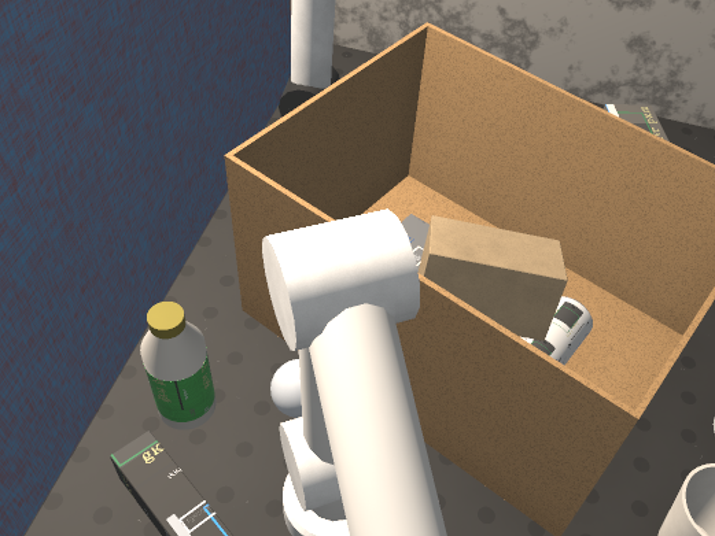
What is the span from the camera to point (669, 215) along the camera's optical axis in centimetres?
74.9

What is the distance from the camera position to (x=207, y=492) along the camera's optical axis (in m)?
0.692

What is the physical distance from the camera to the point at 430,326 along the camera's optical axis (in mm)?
609

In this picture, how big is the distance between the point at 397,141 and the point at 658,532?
1.675 feet

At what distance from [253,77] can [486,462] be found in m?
0.659

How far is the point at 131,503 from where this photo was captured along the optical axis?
26.87 inches

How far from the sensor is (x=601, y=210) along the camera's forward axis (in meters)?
0.803

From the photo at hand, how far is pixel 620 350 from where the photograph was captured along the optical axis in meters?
0.811

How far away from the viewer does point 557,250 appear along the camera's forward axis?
74.7cm

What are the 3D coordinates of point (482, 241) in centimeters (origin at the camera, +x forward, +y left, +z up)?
(73.7, -12.3, 2.6)

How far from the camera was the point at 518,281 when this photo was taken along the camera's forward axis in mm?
712

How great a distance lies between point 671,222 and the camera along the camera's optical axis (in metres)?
0.752

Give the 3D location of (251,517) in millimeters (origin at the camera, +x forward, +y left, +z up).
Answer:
(678, 94, -223)

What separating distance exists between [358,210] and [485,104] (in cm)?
19.9

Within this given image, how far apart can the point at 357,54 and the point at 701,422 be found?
2.373 feet

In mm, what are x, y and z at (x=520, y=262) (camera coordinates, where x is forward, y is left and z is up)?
(717, -157, 5)
